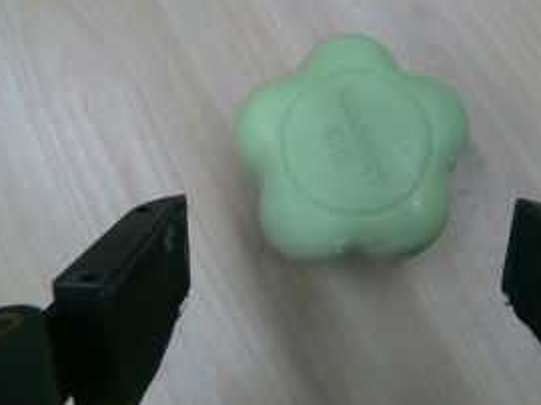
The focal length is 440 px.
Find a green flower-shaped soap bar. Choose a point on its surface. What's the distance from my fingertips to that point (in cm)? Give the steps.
Where the fingertips would meet: at (338, 221), depth ~ 11.2 cm
Green flower-shaped soap bar: at (353, 129), depth ~ 11.1 cm
Ahead = object depth - fingertip depth = 11.1 - 11.2 = -0.1 cm
Right of the fingertips ~ 0.4 cm
Down from the fingertips ~ -2.4 cm
Total distance = sqrt(ahead**2 + right**2 + down**2) = sqrt((-0.1)**2 + 0.4**2 + (-2.4)**2) = 2.4 cm
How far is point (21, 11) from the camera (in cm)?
15.1
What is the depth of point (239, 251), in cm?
14.2
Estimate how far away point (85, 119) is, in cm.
14.6
